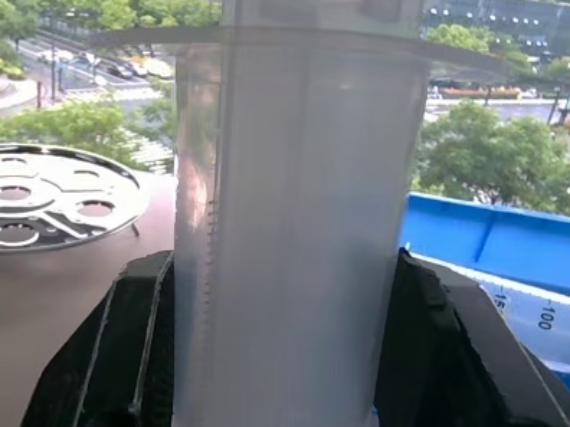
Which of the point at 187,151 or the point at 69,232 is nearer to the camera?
the point at 187,151

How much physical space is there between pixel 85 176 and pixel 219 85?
0.405 meters

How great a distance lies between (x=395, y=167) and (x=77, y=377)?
5.0cm

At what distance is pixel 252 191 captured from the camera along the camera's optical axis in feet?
0.254

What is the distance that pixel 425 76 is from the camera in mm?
81

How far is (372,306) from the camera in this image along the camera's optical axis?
0.277 ft

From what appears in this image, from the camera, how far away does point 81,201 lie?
406mm

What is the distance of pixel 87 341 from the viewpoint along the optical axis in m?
0.066

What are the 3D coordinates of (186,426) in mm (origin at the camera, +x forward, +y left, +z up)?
(89, 16, -35)

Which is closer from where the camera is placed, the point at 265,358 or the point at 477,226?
the point at 265,358

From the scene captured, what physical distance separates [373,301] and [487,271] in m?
0.433

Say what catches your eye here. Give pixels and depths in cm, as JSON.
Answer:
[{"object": "round metal rack", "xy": [0, 197], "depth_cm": 39.7}, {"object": "syringe barrel", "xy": [284, 262], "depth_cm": 7.8}]

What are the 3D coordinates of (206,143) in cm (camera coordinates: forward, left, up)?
(8.0, 1.1, 1.0)

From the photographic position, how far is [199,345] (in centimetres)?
8.5

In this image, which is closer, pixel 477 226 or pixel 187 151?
pixel 187 151

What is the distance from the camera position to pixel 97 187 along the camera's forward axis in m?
0.433

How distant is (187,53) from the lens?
0.080m
